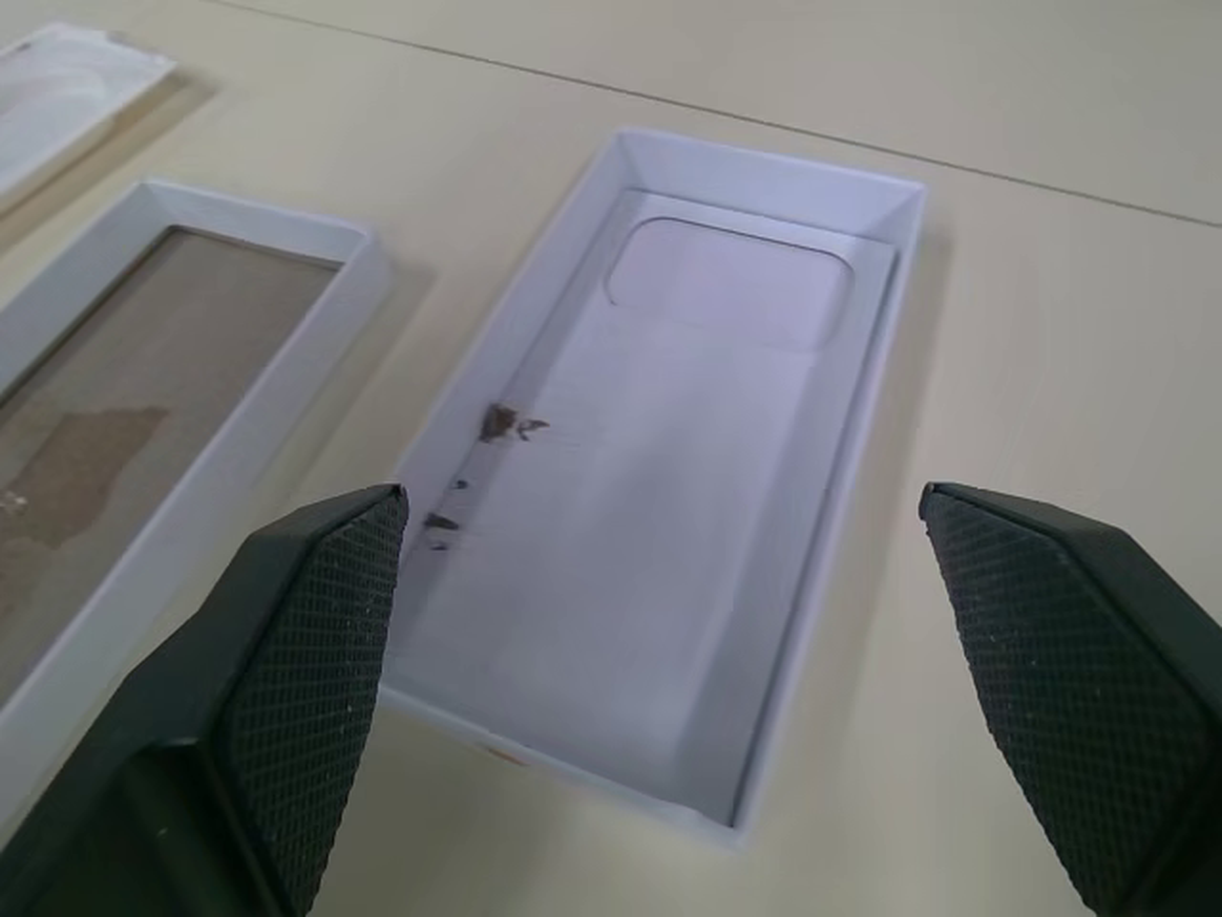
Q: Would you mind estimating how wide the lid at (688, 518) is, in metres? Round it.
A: 0.11 m.
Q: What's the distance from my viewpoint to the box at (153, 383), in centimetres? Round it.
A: 25 cm.
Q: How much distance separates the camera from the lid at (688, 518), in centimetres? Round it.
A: 21 cm.
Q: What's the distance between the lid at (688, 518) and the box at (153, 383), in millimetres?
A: 186 mm.
